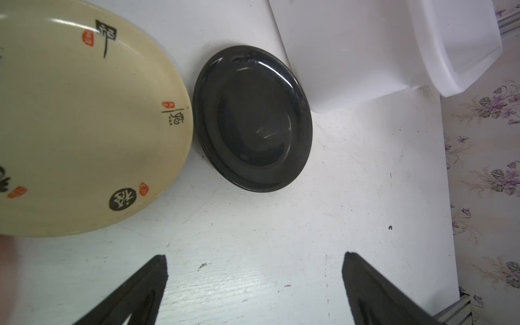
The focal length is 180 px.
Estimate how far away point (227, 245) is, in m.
0.182
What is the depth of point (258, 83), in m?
0.212
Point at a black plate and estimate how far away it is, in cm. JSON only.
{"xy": [253, 121], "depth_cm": 20.9}
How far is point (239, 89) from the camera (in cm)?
20.0
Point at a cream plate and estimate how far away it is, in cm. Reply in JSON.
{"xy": [84, 118], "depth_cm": 13.6}
